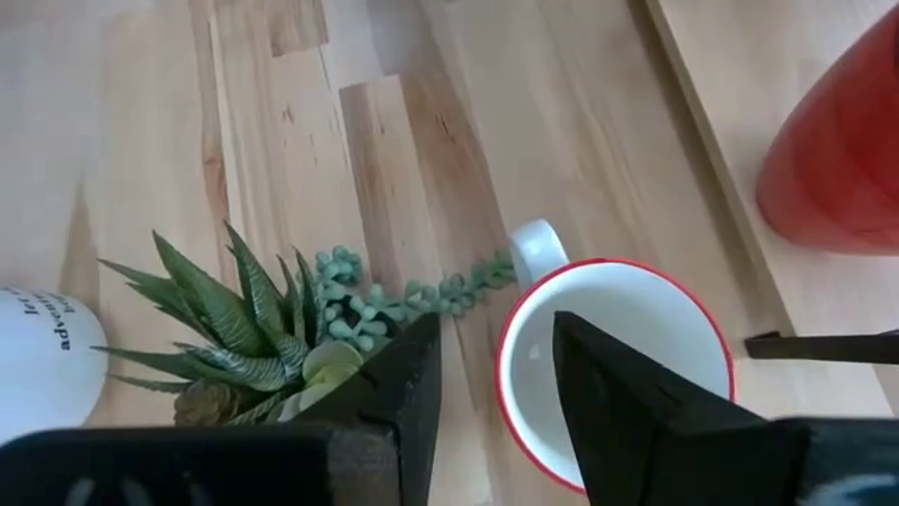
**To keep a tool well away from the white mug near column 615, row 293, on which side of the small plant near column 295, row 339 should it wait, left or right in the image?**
Left.

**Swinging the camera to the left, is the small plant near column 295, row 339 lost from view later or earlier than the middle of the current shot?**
Later.

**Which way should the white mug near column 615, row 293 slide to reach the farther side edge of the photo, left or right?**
Left.

